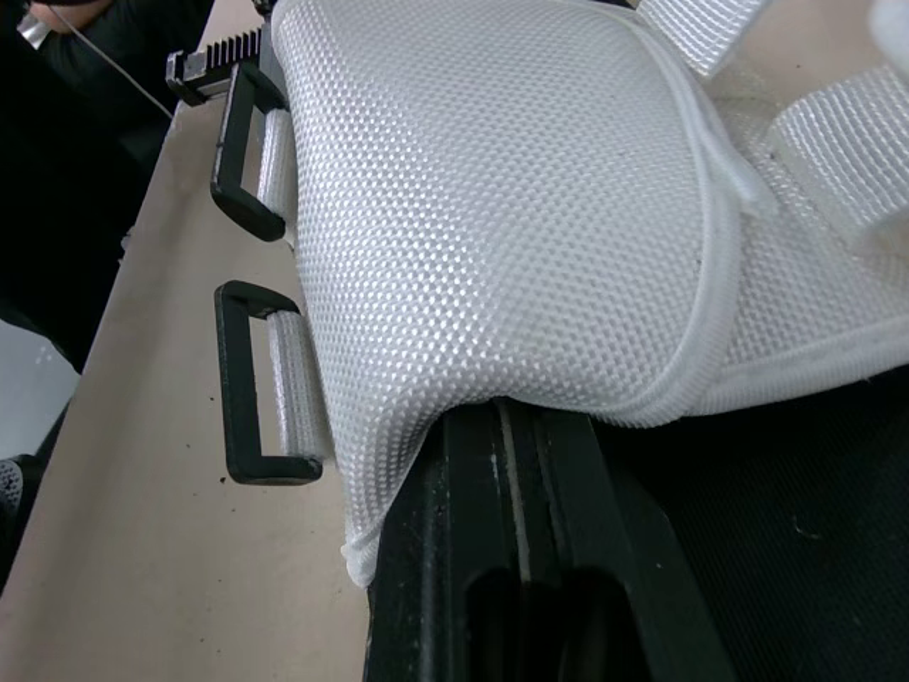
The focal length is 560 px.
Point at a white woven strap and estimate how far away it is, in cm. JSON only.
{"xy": [841, 138], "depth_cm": 8.3}
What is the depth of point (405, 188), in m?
0.082
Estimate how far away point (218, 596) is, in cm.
12.0
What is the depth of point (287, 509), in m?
0.126
